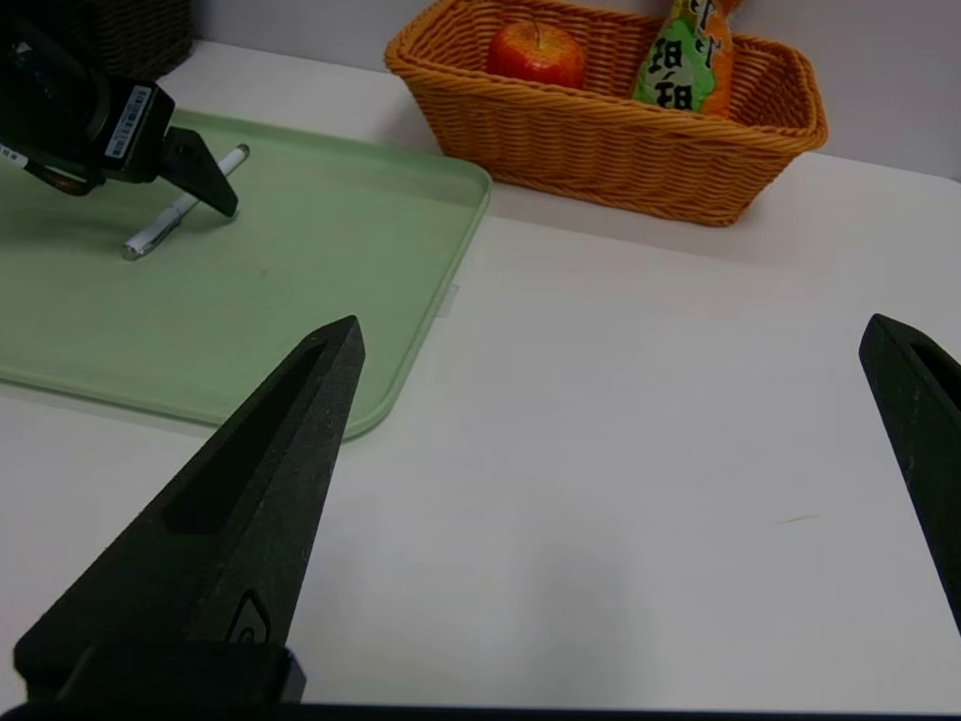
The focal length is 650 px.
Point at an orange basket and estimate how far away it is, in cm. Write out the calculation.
Position in the image: (577, 143)
Opposite edges: (386, 61), (813, 149)
Apparent span = √((813 − 386)² + (149 − 61)²) = 436 px
Actual span ≈ 27.2 cm
Distance from the camera = focal length × actual span ÷ apparent span = 650 × 27.2 ÷ 436 = 40.6 cm
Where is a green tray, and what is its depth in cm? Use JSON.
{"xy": [159, 333], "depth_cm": 32.8}
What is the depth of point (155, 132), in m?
0.34
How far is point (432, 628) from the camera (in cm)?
24.1
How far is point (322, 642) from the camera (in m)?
0.23
